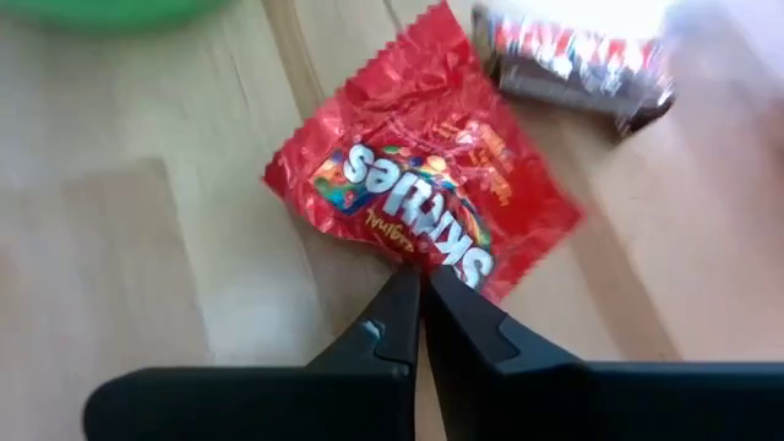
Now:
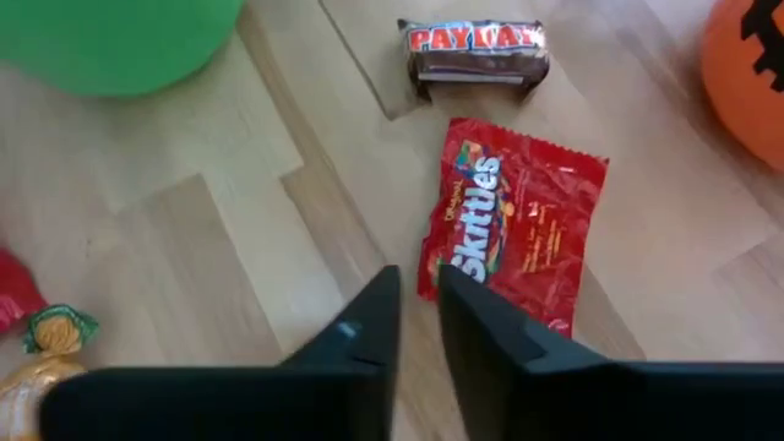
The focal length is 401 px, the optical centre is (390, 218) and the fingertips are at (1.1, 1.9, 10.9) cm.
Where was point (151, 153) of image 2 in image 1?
[94, 115]
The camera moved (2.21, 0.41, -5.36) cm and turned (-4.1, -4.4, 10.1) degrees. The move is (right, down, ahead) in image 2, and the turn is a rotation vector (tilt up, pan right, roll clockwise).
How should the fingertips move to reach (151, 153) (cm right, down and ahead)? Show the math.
Same point in image 1: (94, 115)
Lens distortion: small
With the camera's turn undone = (94, 115) rotated by (4.1, 4.4, -10.1) degrees = (120, 140)
Disparity in x = 120 - 151 = -31 px
Pixels from centre = 120 - 390 = -270 px
Depth = (focal length × move right - pixels from centre × move ahead) / disparity = (401 × 2.21 - (-270) × (-5.36)) / (-31) = (886.21 - 1447.2) / (-31) = -560.99 / (-31) = 18.1 cm
Right of the camera ≈ -10.9 cm
Down from the camera ≈ -3.0 cm
Offset = (right, down, depth) - fingertips = (-10.9, -3.0, 18.1) - (1.1, 1.9, 10.9) = (-12.0, -4.9, 7.2) cm
If I closed now, would that point be between the fingertips? no
